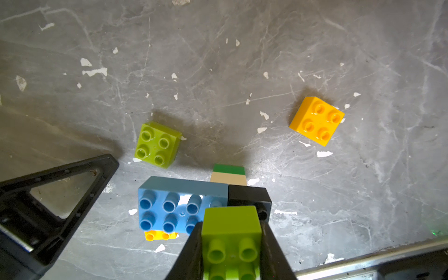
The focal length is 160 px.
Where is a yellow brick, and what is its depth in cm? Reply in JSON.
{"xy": [318, 119], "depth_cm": 14.1}
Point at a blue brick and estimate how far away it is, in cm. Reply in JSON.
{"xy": [175, 201], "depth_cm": 10.8}
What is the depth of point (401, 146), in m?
0.17
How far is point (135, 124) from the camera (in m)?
0.16
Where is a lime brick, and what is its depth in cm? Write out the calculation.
Pixel: (231, 234)
Opposite edges: (202, 242), (260, 242)
Span in the image = 260 - 202 = 58 px
Real span ~ 2.8 cm
Depth = focal length * real span / span in the image = 160 * 2.8 / 58 = 7.7 cm
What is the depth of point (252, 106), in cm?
15.8
